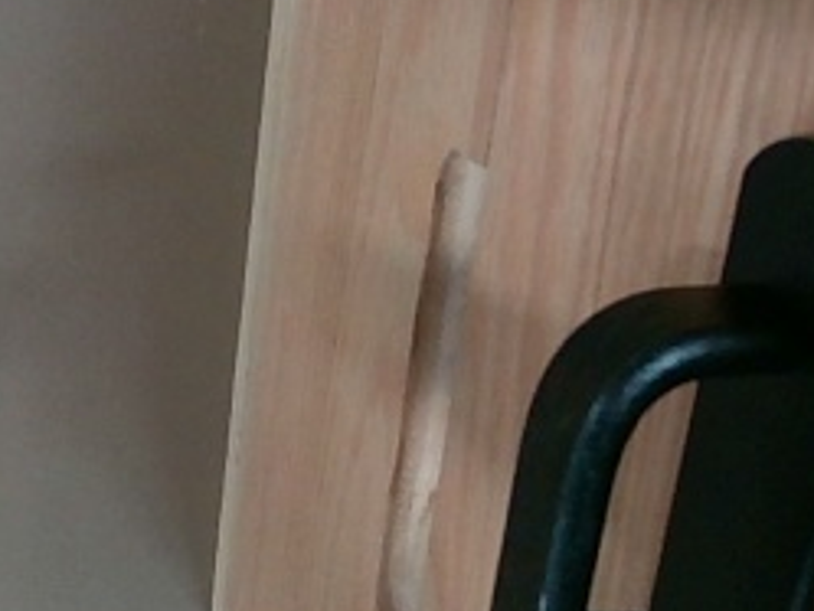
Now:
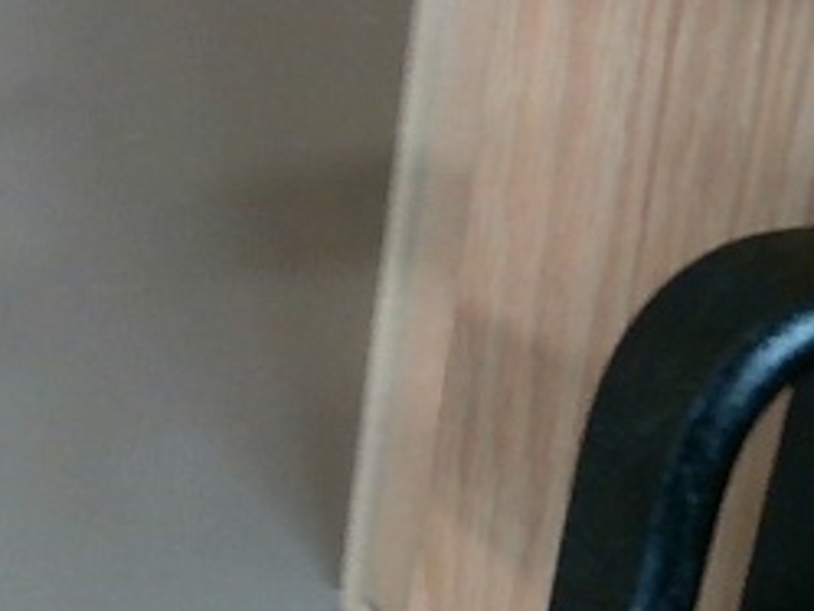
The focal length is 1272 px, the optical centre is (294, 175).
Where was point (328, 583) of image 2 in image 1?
[199, 604]
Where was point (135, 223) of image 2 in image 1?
[2, 260]
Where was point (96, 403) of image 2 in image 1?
out of view
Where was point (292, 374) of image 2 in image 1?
[157, 404]
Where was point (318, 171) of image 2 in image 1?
[177, 215]
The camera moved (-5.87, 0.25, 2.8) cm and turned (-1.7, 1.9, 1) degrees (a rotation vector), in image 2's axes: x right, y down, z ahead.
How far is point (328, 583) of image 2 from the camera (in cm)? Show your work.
Match in image 1: (199, 604)
Lens distortion: small
Without the rotation = (199, 604) rotated by (1.7, -1.9, -1) degrees = (165, 565)
Shift in x = 165 − 328 = -163 px
Pixels from centre = 165 − 294 = -129 px
Depth = (focal length × move right − pixels from centre × move ahead) ÷ shift = (1272 × (-5.87) − (-129) × 2.8) ÷ (-163) = (-7466.64 − (-361.2)) ÷ (-163) = -7105.44 ÷ (-163) = 43.6 cm
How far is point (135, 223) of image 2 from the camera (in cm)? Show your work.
Match in image 1: (2, 260)
Lens distortion: small
Without the rotation = (2, 260) rotated by (1.7, -1.9, -1) degrees = (-41, 228)
Shift in x = -41 − 135 = -176 px
Pixels from centre = -41 − 294 = -335 px
Depth = (focal length × move right − pixels from centre × move ahead) ÷ shift = (1272 × (-5.87) − (-335) × 2.8) ÷ (-176) = (-7466.64 − (-938)) ÷ (-176) = -6528.64 ÷ (-176) = 37.1 cm
